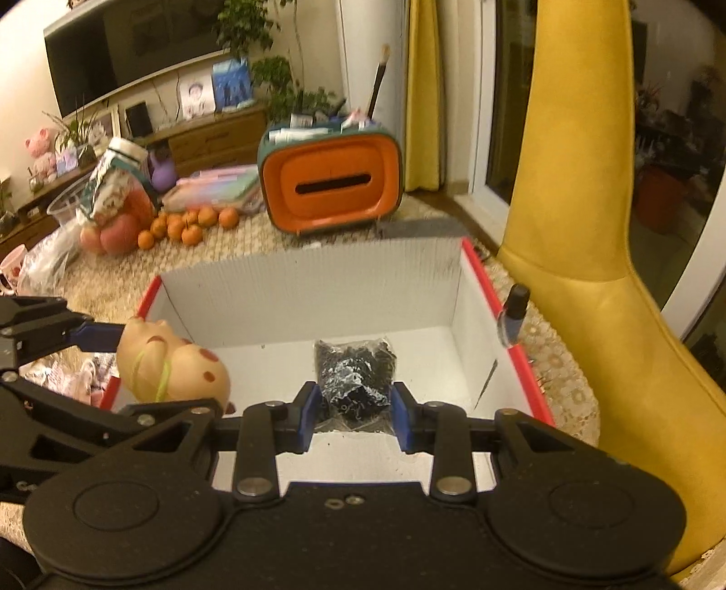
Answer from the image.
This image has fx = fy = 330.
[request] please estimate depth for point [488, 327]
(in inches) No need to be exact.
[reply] Depth: 9in.
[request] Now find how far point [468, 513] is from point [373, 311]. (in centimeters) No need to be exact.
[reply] About 27cm apart.
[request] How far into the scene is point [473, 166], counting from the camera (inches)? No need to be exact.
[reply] 55in.
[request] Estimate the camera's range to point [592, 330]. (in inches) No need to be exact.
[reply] Somewhere near 13in.
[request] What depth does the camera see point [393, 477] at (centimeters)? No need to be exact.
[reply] Maybe 24cm.
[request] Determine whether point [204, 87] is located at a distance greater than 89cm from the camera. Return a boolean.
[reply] True
